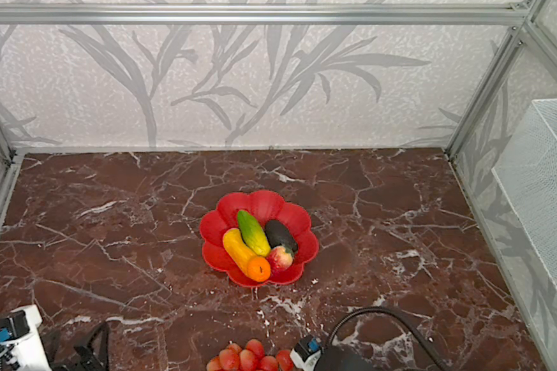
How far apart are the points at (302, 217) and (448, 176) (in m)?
0.432
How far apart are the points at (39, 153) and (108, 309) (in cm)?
51.4
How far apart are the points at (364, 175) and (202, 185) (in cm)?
41.2
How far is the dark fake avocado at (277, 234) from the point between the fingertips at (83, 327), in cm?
47.2
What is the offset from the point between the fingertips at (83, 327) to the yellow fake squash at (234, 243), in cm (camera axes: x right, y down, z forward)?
24.5, -9.5, 29.7
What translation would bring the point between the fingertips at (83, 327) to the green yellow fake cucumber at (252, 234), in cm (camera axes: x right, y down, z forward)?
28.4, -11.4, 31.0
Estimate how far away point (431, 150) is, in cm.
125.4
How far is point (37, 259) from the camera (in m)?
1.035
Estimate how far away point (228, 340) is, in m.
0.911
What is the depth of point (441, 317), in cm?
94.7
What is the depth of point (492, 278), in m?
1.006
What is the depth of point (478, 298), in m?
0.980
